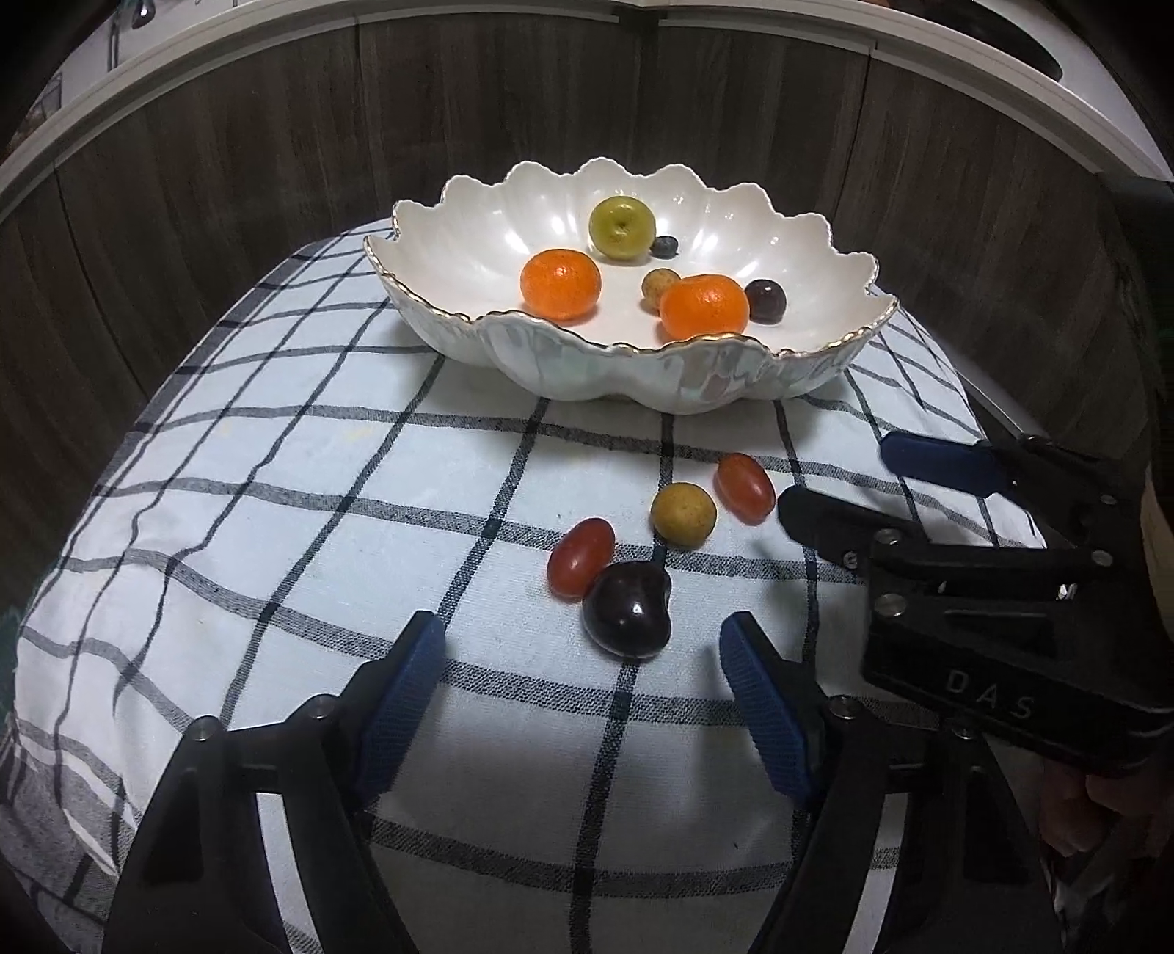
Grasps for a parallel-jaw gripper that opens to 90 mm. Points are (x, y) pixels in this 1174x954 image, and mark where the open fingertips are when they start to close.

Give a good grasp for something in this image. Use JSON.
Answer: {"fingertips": [[539, 512], [699, 682]]}

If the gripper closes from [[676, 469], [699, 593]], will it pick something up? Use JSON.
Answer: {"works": true}

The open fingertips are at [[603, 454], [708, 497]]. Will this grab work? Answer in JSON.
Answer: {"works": false, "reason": "slips"}

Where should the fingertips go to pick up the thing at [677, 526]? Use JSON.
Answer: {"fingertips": [[622, 503], [737, 547]]}

